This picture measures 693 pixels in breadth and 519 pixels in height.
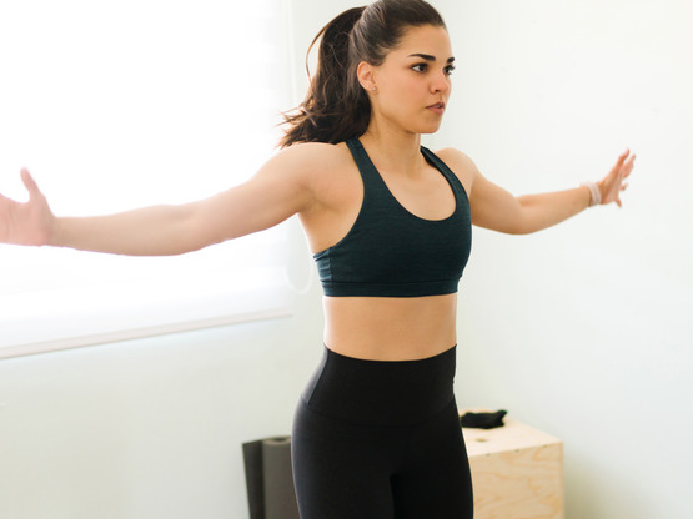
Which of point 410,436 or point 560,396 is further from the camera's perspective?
point 560,396

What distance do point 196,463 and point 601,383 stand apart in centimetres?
146

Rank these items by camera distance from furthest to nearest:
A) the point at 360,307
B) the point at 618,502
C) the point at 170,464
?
the point at 170,464, the point at 618,502, the point at 360,307

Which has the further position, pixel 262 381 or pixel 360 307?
pixel 262 381

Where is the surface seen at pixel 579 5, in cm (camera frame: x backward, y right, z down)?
(-235, 72, -78)

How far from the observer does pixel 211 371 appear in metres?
2.83

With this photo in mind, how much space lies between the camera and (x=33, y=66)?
2.48m

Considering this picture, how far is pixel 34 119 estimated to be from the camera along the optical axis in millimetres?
2488

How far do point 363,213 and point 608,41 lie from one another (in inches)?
51.5

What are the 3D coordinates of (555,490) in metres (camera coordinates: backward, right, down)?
(-2.34, 0.64, 0.71)

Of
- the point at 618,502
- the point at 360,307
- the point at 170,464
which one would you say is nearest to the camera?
the point at 360,307

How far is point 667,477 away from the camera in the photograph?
85.9 inches

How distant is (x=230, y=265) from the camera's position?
280cm

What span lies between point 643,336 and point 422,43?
1.25 meters

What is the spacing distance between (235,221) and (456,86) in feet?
6.51

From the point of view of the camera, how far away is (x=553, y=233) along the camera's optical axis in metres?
2.53

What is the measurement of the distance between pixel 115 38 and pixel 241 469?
1.61 m

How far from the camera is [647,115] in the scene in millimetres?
2138

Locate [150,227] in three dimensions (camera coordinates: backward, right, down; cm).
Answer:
(-120, -30, -5)

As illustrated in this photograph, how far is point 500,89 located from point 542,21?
1.03 ft

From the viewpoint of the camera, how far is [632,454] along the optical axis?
7.52 feet

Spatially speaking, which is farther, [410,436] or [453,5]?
[453,5]

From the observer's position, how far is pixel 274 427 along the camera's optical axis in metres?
2.95
